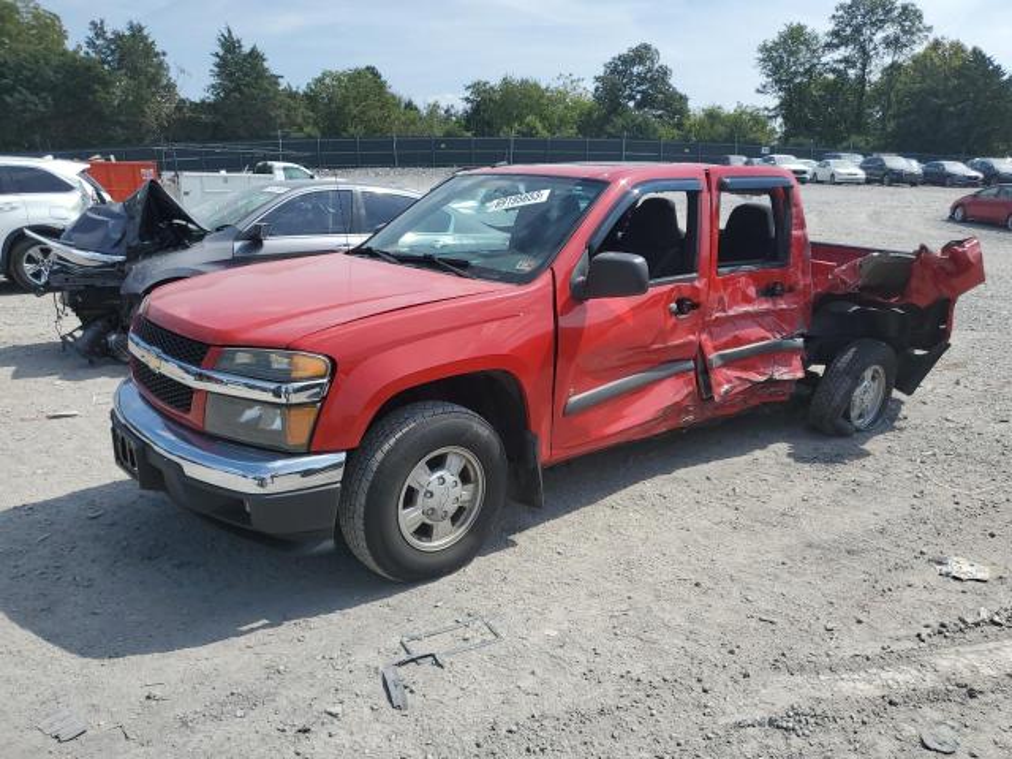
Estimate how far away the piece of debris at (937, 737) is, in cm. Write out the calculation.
Edge pixels: (919, 739), (960, 739)
Real size ≈ 13.9 cm
Size in pixels = 960 − 919 = 41 px
Focal length ≈ 840 px
Distance = focal length × real size ÷ size in pixels = 840 × 13.9 ÷ 41 = 284.8 cm
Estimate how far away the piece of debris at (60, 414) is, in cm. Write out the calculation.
Edge pixels: (45, 416), (80, 413)
Real size ≈ 25.9 cm
Size in pixels = √((80 − 45)² + (416 − 413)²) = 35 px
Distance = focal length × real size ÷ size in pixels = 840 × 25.9 ÷ 35 = 621.6 cm
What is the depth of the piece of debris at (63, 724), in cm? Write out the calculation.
Edge pixels: (37, 727), (89, 727)
Real size ≈ 17.4 cm
Size in pixels = 89 − 37 = 52 px
Distance = focal length × real size ÷ size in pixels = 840 × 17.4 ÷ 52 = 281.1 cm
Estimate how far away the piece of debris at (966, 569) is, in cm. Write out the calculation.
Edge pixels: (935, 564), (991, 576)
Real size ≈ 28.4 cm
Size in pixels = √((991 − 935)² + (576 − 564)²) = 57 px
Distance = focal length × real size ÷ size in pixels = 840 × 28.4 ÷ 57 = 418.5 cm
